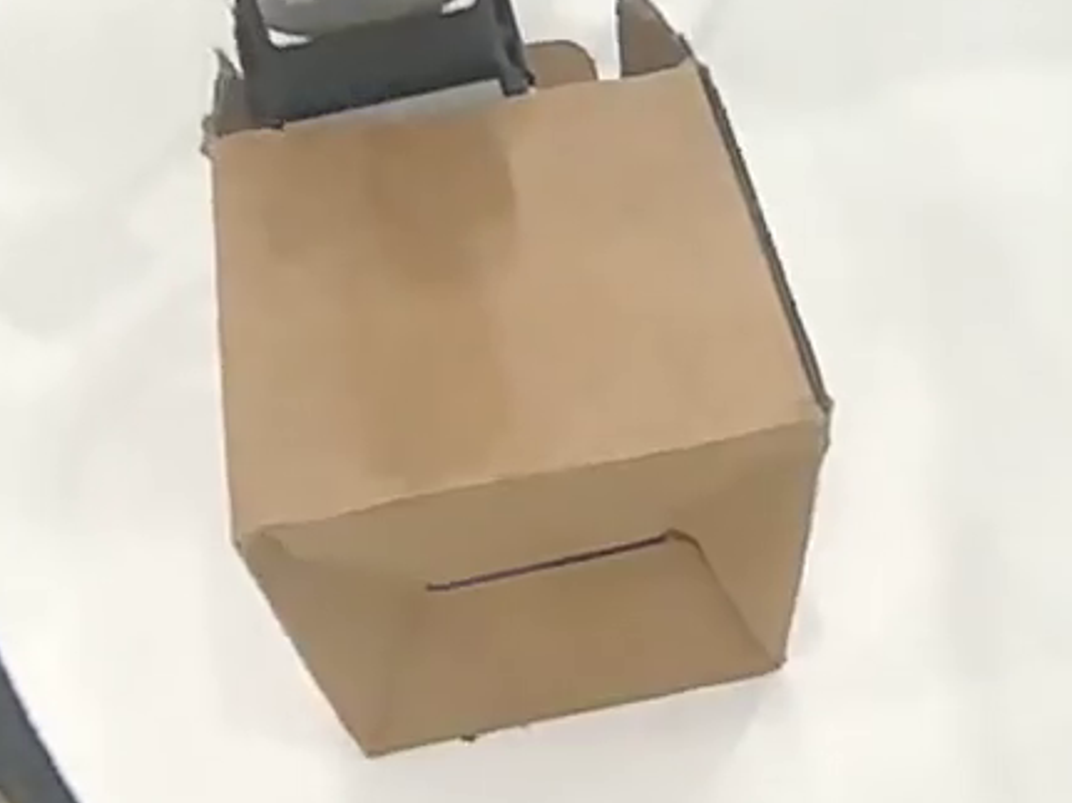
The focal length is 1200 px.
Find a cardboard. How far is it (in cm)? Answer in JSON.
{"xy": [523, 403], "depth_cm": 16.4}
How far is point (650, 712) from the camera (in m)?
0.225
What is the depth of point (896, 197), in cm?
29.3
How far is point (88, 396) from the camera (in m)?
0.269
